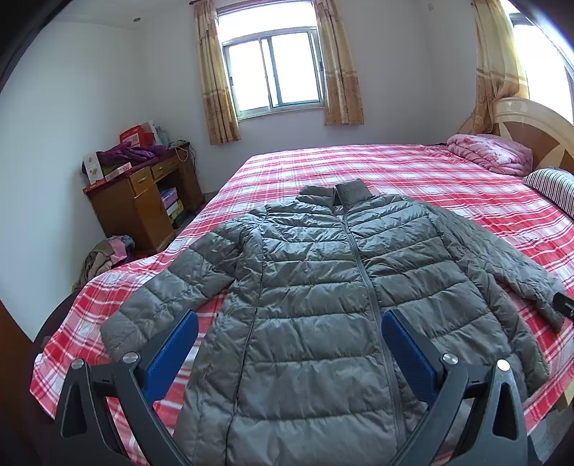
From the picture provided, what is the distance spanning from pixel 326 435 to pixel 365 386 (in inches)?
2.71

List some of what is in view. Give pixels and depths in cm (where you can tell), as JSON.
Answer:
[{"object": "grey quilted puffer jacket", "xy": [323, 287], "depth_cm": 31.6}, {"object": "wooden desk", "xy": [140, 201], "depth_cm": 134.9}, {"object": "window", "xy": [273, 72]}, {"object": "bed", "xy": [413, 169], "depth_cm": 82.3}]

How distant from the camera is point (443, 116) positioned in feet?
5.535

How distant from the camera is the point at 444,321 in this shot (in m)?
0.226

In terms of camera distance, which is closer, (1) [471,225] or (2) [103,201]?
(1) [471,225]

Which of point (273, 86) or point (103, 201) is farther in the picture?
point (273, 86)

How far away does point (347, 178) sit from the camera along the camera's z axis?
0.765 meters

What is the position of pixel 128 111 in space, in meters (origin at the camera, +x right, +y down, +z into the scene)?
(-1.761, -1.486, 1.596)

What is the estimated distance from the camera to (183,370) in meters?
0.246

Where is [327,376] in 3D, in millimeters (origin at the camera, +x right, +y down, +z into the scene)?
(42, 144, 215)

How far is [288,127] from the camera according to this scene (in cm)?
201.1

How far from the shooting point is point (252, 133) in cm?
206.1

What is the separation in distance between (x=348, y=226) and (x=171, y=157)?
1.963 meters

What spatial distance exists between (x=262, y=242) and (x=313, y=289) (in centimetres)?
14.4

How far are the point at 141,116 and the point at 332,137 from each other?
222.7 centimetres

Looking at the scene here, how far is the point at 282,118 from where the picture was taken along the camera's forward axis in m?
1.968

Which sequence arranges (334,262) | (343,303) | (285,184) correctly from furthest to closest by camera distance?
(285,184)
(334,262)
(343,303)

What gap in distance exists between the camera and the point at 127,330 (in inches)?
10.45
